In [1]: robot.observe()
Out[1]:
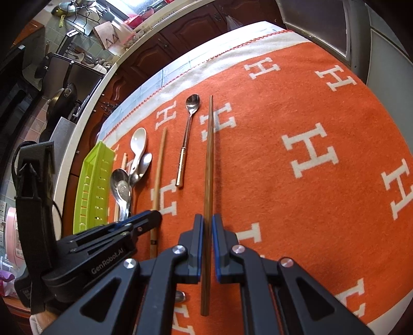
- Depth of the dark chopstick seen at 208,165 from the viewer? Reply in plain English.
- It's about 5.9 inches away.
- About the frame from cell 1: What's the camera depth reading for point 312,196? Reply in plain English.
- Looks like 4.3 inches.
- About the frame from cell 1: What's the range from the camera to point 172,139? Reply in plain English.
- 8.6 inches or so.
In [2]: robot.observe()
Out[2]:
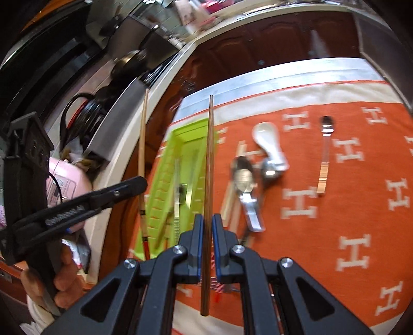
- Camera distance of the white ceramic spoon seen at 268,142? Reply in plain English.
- Looks like 9.7 inches.
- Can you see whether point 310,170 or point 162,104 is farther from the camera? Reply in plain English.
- It would be point 162,104.
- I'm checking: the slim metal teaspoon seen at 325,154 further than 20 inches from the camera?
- no
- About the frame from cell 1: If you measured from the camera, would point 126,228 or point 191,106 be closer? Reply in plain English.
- Point 126,228, I think.
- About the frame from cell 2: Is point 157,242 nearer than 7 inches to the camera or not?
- no
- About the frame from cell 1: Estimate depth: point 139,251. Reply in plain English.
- Point 139,251 sits about 7.3 inches away.
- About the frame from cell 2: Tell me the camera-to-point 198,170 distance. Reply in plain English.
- Somewhere near 10.3 inches.
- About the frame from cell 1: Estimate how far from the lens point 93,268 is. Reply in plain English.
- The camera is 2.7 inches from point 93,268.
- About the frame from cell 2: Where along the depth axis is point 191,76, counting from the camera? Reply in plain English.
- Looks like 28.2 inches.
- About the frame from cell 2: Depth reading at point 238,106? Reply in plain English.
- Depth: 13.5 inches.
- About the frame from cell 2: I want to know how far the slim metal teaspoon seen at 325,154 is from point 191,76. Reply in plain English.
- 30.5 inches
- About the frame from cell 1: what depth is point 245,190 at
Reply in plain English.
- 5.6 inches or so.
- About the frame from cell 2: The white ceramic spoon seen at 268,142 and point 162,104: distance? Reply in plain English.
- 19.0 inches or so.
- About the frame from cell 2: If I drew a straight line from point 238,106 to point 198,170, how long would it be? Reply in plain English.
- That's roughly 7.8 inches.
